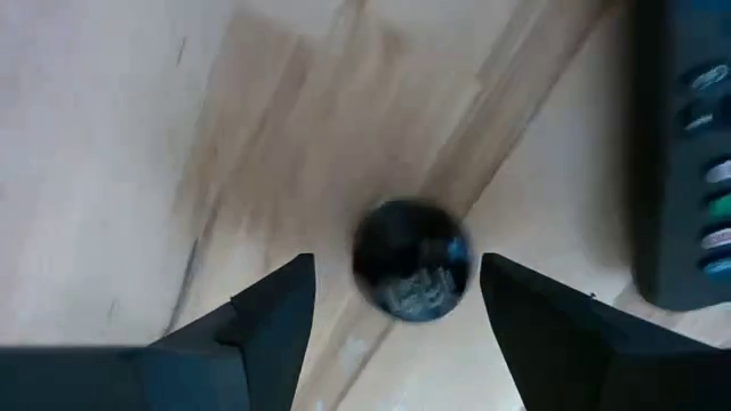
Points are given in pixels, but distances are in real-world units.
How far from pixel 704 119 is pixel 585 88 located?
3.0 centimetres

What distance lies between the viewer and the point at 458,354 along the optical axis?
0.134 m

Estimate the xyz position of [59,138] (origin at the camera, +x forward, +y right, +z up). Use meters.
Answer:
(0.091, -0.077, 0.017)

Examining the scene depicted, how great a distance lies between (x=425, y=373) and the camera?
135 mm

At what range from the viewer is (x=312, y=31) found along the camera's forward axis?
3.67 inches

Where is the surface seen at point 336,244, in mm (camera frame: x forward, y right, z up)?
(113, -10, -11)

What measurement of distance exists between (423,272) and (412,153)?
0.034m

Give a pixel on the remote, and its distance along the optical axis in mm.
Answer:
(685,161), 101 mm

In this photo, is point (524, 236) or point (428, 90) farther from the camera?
point (524, 236)

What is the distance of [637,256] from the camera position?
0.119 meters

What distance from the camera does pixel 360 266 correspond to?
0.346 feet

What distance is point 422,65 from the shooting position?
0.329 feet

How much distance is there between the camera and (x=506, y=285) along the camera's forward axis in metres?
0.090

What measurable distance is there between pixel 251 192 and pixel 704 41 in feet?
0.401

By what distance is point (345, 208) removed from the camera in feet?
0.359

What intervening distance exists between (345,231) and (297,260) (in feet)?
0.064

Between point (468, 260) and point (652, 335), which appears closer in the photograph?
point (652, 335)

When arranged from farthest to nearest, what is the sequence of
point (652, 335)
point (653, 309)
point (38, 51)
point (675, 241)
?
point (653, 309), point (675, 241), point (38, 51), point (652, 335)
